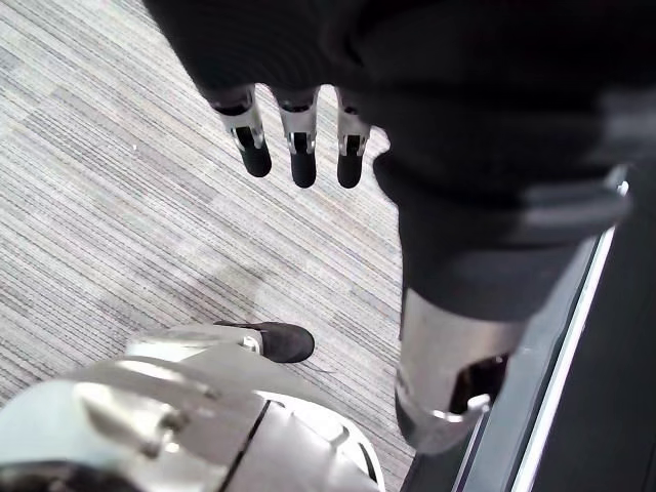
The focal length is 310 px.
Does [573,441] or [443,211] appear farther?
[573,441]

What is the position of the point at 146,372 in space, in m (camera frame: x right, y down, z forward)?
(-0.116, 0.070, 0.188)

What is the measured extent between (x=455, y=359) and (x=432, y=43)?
0.258ft

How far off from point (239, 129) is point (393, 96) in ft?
0.33

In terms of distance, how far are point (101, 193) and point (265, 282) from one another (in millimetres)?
318

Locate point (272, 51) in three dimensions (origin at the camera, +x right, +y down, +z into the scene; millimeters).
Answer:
(-15, -46, 71)

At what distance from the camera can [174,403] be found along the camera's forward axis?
0.550 ft

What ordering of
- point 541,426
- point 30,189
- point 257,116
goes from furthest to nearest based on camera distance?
point 30,189 → point 541,426 → point 257,116

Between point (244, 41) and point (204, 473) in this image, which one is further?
point (204, 473)

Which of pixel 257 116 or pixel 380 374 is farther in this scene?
pixel 380 374

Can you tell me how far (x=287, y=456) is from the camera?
167 mm

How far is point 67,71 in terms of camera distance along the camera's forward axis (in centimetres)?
56.5

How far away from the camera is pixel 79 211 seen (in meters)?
0.52

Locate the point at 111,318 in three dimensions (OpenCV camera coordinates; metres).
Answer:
(-0.367, 0.099, 0.502)

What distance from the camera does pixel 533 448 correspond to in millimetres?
462

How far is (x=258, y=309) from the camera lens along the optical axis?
0.56m

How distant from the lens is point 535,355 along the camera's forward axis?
51.3 centimetres

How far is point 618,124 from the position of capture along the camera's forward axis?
0.155ft

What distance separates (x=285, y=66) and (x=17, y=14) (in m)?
0.87

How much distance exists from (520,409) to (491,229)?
0.54 m

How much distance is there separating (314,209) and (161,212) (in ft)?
0.90

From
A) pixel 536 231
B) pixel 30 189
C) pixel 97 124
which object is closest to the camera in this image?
pixel 536 231

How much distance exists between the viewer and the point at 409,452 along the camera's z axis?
556 millimetres
